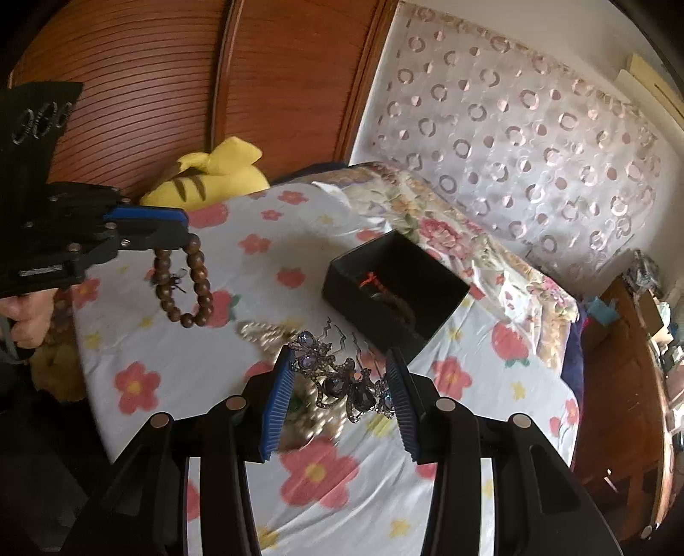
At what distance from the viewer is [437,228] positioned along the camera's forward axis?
3.559ft

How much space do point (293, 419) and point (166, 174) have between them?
637 millimetres

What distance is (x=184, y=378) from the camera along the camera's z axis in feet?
0.666

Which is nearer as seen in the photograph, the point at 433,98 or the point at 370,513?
the point at 370,513

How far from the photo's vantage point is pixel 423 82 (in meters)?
1.495

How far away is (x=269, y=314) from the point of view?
278 millimetres

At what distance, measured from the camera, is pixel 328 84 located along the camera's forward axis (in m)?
0.888

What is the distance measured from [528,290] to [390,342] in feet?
3.485

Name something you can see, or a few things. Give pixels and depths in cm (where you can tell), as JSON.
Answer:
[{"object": "open black box", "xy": [395, 291], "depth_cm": 33.9}, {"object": "counter", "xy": [264, 266], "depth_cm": 32.4}, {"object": "wooden bead bracelet", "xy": [184, 284]}, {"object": "jewelled hair comb", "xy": [342, 378]}]

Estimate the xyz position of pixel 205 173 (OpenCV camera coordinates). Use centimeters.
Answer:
(-37.8, -32.0, 61.5)

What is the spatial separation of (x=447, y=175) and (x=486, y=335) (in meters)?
1.865

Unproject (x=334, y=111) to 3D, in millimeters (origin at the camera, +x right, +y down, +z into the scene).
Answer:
(-30, -828, 1033)

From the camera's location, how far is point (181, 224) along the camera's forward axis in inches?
5.13

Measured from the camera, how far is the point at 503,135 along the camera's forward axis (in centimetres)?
136.1

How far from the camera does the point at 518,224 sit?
1615 millimetres

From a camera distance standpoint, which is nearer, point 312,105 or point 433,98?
point 312,105

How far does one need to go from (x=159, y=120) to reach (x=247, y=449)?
2.873ft

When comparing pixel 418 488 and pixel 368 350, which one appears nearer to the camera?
pixel 418 488
